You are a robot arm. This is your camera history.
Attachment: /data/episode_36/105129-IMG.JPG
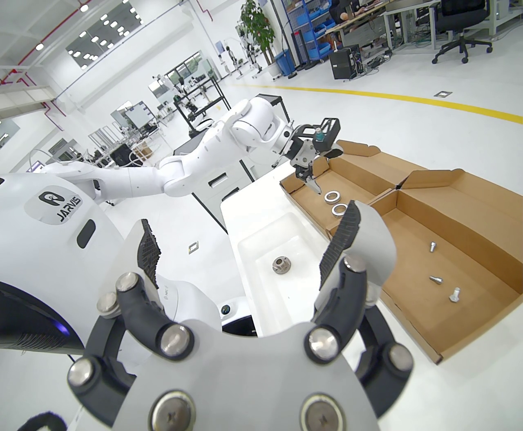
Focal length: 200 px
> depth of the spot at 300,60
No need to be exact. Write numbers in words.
Fifteen feet.
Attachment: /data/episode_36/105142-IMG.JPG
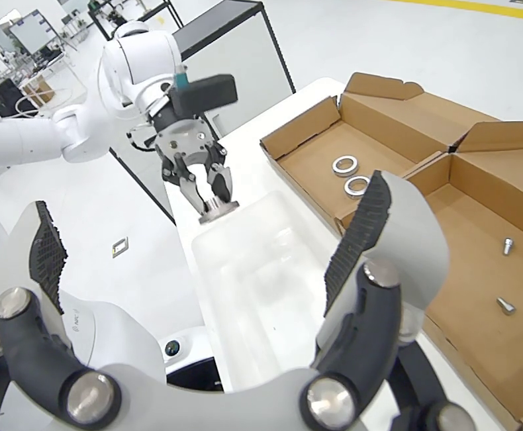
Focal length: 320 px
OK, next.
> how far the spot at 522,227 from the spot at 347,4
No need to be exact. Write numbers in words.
Eleven feet.
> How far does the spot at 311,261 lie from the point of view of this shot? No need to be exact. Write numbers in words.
Two feet.
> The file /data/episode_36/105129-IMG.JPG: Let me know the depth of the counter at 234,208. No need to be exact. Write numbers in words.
Three feet.
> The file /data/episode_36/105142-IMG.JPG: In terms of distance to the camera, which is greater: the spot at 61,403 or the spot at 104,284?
The spot at 104,284.
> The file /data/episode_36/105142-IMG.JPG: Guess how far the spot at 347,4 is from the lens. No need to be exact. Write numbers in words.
Ten feet.
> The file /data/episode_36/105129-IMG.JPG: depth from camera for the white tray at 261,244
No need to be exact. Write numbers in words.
Two feet.
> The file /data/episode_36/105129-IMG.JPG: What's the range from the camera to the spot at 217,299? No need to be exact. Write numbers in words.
Five feet.
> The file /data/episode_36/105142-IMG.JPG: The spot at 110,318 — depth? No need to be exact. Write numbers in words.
Two feet.
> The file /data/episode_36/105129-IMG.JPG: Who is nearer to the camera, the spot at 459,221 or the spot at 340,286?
The spot at 340,286.
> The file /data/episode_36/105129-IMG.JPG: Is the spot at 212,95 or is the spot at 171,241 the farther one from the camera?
The spot at 212,95.
